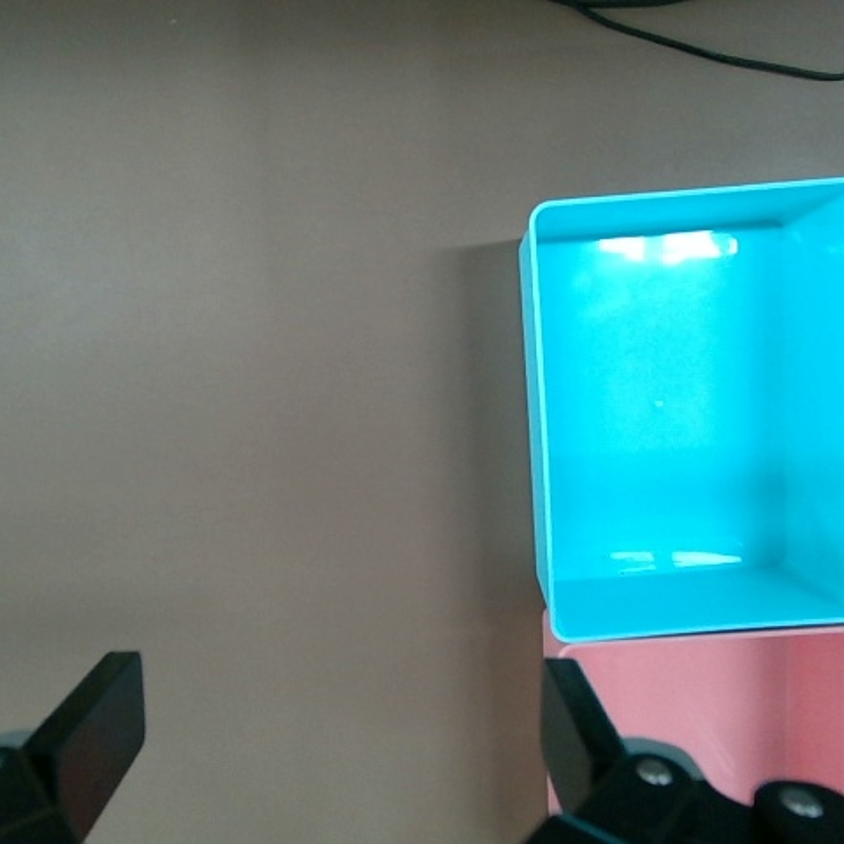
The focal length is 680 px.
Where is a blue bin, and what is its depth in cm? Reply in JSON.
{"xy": [702, 320], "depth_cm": 57.8}
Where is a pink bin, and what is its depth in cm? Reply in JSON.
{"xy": [769, 704], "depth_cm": 61.1}
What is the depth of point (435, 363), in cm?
58.4
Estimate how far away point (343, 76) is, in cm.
55.9
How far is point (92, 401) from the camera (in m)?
0.59
